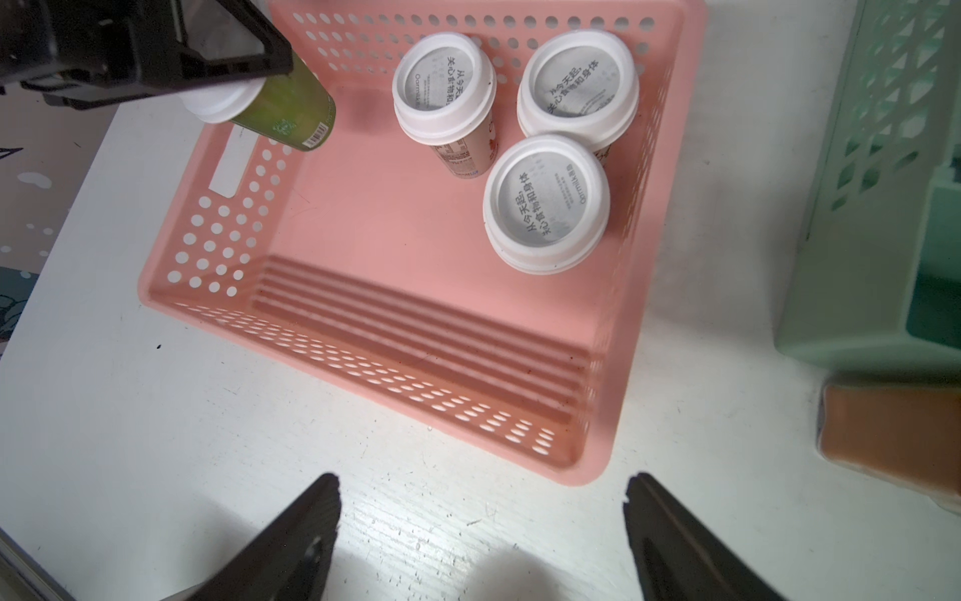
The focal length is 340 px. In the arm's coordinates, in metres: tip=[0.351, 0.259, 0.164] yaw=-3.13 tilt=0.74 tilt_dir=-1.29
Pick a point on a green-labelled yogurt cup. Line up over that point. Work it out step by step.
Green-labelled yogurt cup: pixel (281, 111)
Going straight down, the gripper lands at: (517, 449)
Error right in the image ≈ -0.144 m
Error up in the image ≈ 0.184 m
Image right, in the arm's axes = (cos(yaw), sin(yaw)) = (cos(-3.13), sin(-3.13)) = (-1.000, -0.012)
Image up, in the arm's axes = (-sin(yaw), cos(yaw)) = (0.012, -1.000)
Move = error right * image right + error up * image up = -0.144 * (-1.000, -0.012) + 0.184 * (0.012, -1.000) = (0.146, -0.182) m
Target = tip + move = (0.351, 0.259) + (0.146, -0.182) = (0.497, 0.077) m
Distance to move = sqrt(0.146^2 + (-0.182)^2) = 0.233 m
Lined up to begin with (within 0.02 m)? 0.233 >= 0.02, so no
